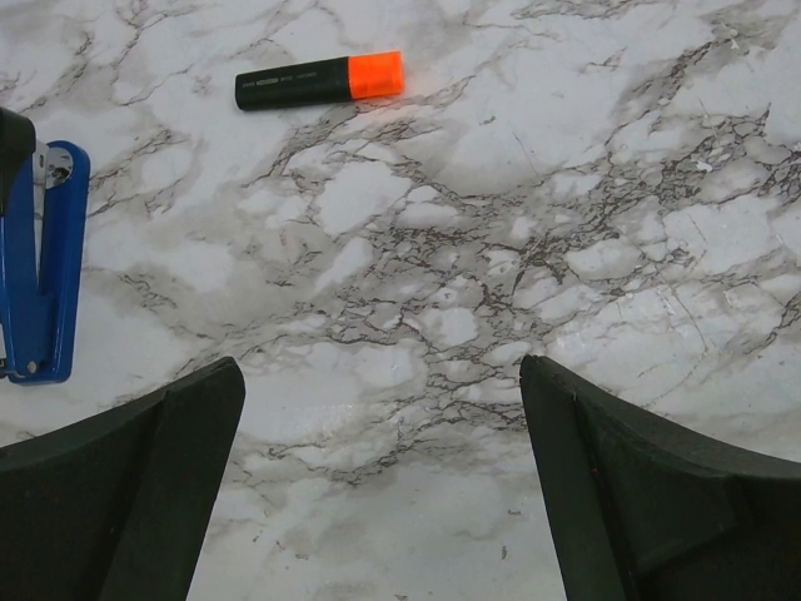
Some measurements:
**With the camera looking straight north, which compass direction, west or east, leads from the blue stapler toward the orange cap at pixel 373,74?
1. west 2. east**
2. east

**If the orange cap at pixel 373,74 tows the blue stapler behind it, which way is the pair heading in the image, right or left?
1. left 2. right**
2. right

